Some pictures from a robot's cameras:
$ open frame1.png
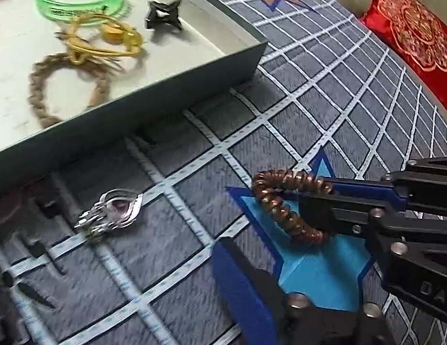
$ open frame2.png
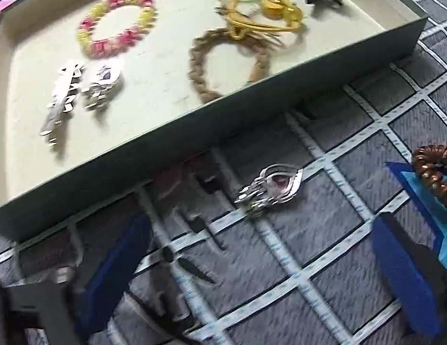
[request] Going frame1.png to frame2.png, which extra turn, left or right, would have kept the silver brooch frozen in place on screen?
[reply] right
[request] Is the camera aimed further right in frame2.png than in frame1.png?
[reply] no
